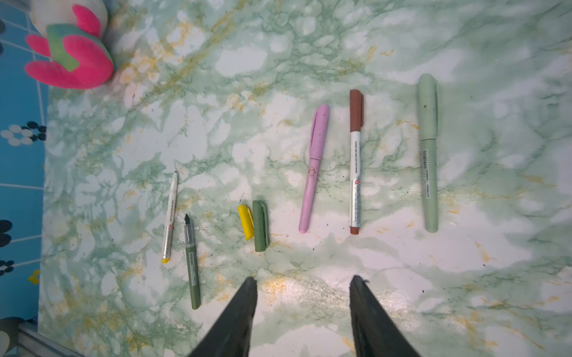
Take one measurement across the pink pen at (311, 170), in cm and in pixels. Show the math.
Actual span ≈ 13.6 cm
Opposite edges: (301, 232), (323, 104)
Span in the image = √((323 − 301)² + (232 − 104)²) = 130 px
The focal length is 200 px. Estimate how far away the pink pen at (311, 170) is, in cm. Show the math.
Distance = focal length × actual span / span in the image = 200 × 13.6 / 130 = 20.9 cm
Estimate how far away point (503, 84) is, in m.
0.173
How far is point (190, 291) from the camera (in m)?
0.276
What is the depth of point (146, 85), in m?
0.344
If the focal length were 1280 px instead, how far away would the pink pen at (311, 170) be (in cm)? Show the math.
Distance = focal length × actual span / span in the image = 1280 × 13.6 / 130 = 133.9 cm
